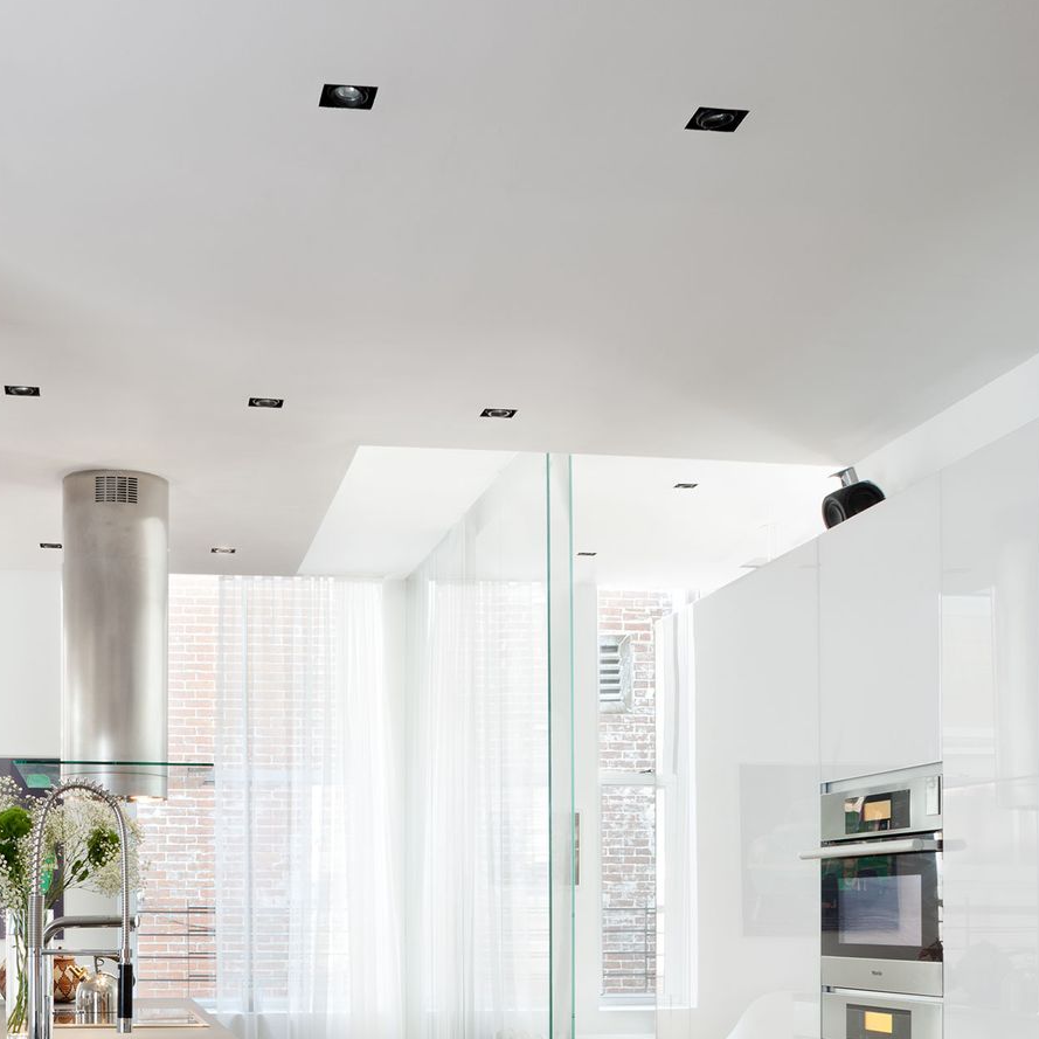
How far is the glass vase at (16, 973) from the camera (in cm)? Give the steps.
Opposite edges: (15, 911), (15, 1036)
Actual size: about 33.6 cm
Size in pixels = 1036 - 911 = 125 px
Focal length: about 1860 px
Distance = focal length * actual size / size in pixels = 1860 * 33.6 / 125 = 500.0 cm
